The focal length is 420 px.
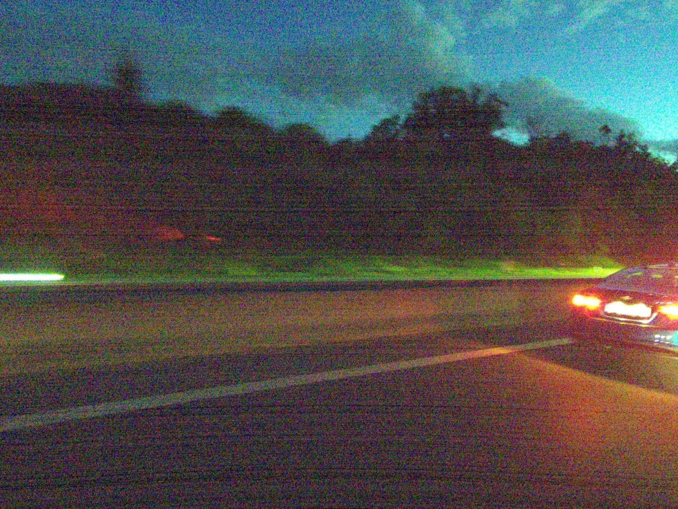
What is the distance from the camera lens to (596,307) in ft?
13.2

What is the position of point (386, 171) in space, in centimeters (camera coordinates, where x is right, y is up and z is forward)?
(579, 966, 5099)

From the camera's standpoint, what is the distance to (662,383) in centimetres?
423

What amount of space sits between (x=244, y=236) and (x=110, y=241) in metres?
8.38

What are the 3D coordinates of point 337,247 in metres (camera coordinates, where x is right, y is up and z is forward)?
(-0.12, 0.56, 33.79)

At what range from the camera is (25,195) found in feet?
77.5

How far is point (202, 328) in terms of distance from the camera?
6.06 metres

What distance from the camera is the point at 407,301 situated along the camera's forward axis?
26.3 ft

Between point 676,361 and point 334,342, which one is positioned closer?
point 676,361

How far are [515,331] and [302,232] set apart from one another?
29886 mm

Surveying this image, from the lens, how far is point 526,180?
72861 millimetres

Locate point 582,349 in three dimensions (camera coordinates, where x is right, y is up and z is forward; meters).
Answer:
(2.27, -0.85, 3.87)

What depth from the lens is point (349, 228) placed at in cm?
3627

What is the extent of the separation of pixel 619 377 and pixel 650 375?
19.4 inches

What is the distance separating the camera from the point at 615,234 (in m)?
58.2

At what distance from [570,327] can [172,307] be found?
16.2 feet

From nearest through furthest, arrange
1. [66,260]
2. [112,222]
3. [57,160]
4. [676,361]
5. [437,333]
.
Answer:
[676,361], [437,333], [66,260], [112,222], [57,160]

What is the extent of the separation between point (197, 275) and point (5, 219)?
11.7m

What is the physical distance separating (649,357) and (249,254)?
87.2 feet

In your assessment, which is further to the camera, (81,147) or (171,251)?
(81,147)

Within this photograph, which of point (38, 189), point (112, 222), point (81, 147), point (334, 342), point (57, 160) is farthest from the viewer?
point (81, 147)

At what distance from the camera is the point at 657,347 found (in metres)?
4.13

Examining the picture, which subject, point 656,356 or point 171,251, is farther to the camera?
point 171,251
